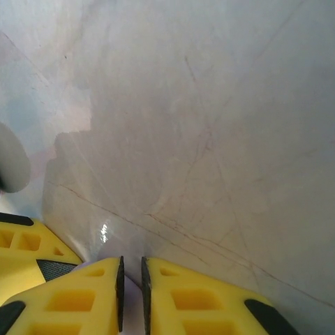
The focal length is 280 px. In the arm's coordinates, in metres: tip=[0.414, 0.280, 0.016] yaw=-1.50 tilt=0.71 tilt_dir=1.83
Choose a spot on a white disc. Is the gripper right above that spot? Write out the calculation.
White disc: pixel (3, 157)
Going straight down, the gripper lands at: (141, 262)
Offset right in the image: about -0.093 m
Offset up in the image: about 0.009 m
Image right, in the arm's axes = (cos(yaw), sin(yaw)) = (cos(-1.50), sin(-1.50)) = (0.071, -0.997)
Image up, in the arm's axes = (-sin(yaw), cos(yaw)) = (0.997, 0.071)
Move = offset right * image right + offset up * image up = -0.093 * (0.071, -0.997) + 0.009 * (0.997, 0.071) = (0.002, 0.093) m
New position = tip + move = (0.414, 0.280) + (0.002, 0.093) = (0.416, 0.373) m
Distance to move = sqrt(0.002^2 + 0.093^2) = 0.093 m
Lined up (within 0.02 m)? 0.093 >= 0.02, so no
